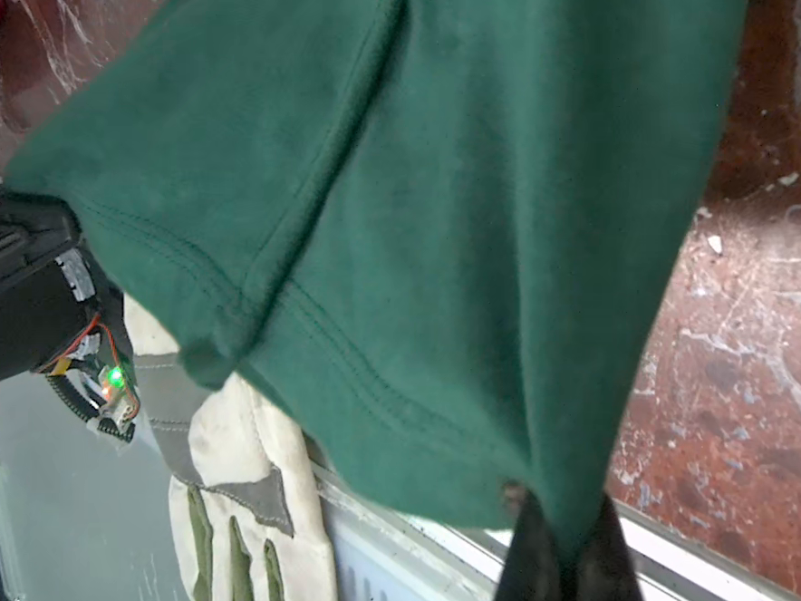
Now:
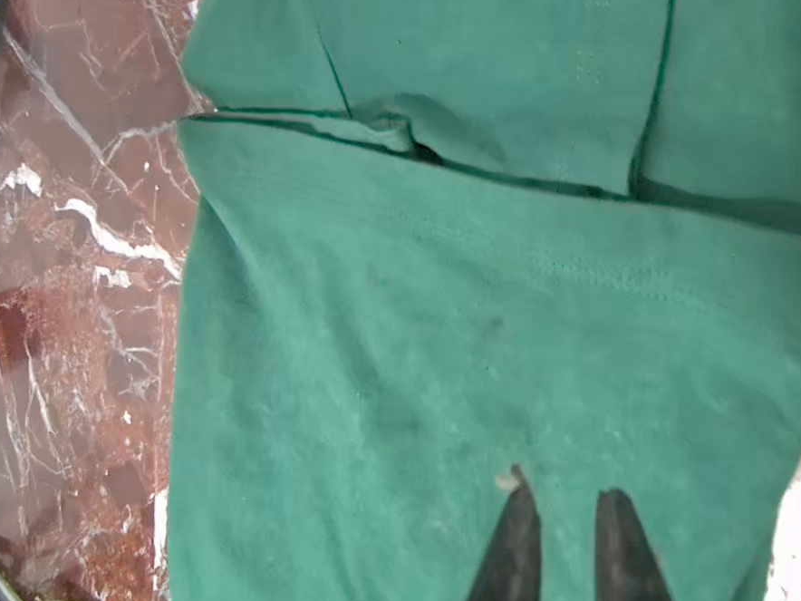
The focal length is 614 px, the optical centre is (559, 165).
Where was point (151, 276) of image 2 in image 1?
out of view
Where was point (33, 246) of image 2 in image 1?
out of view
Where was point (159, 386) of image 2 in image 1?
out of view
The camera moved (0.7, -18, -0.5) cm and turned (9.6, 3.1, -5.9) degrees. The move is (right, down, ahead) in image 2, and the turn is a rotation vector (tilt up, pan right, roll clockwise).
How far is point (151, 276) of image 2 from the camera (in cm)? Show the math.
In image 1: out of view, so can't triangulate
Depth ≈ 29.9 cm
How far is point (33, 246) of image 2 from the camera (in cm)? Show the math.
In image 1: out of view, so can't triangulate
Depth ≈ 36.1 cm
